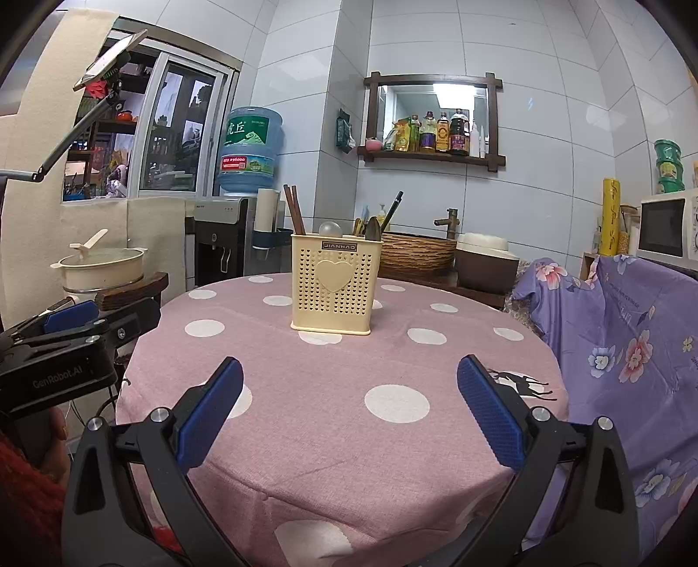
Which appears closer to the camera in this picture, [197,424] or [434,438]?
[197,424]

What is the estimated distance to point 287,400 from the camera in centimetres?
25.4

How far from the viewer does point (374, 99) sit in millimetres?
1254

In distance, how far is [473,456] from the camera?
0.18 meters

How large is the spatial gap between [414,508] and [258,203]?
3.335 ft

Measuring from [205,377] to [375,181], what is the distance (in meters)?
1.33

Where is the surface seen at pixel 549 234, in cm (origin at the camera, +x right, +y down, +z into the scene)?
(98.6, -23.1, 104.0)

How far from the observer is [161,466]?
0.140 feet

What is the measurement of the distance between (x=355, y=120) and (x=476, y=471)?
1.51 m

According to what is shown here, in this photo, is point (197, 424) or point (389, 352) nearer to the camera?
point (197, 424)

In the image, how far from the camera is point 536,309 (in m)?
0.70

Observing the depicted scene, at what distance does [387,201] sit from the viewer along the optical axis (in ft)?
4.50

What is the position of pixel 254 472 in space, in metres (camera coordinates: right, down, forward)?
(-0.072, 0.144, 0.157)

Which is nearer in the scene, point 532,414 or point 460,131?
point 532,414

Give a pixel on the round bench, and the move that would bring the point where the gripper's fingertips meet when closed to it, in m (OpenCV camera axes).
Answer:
(349, 415), offset (-0.001, 0.095, 0.112)

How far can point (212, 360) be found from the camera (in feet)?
1.00

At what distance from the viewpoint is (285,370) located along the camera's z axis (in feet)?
1.02

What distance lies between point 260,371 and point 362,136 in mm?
1406
